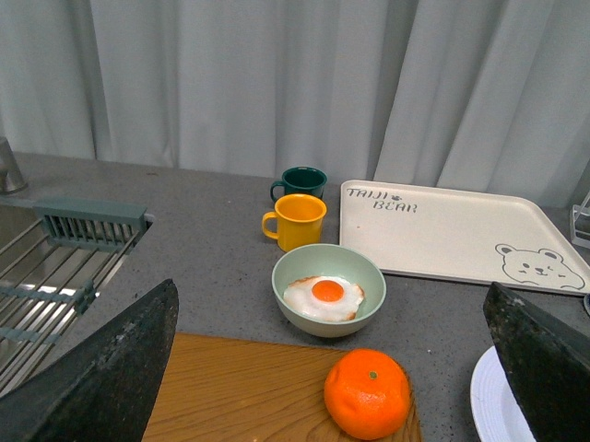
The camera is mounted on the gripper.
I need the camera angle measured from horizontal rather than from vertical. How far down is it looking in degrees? 33
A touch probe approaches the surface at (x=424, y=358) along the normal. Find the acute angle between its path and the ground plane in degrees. 90
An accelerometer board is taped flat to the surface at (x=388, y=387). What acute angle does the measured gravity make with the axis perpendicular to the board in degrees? 18
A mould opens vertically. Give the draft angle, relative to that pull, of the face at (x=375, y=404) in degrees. 53
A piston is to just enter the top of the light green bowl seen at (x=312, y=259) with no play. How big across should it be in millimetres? 127
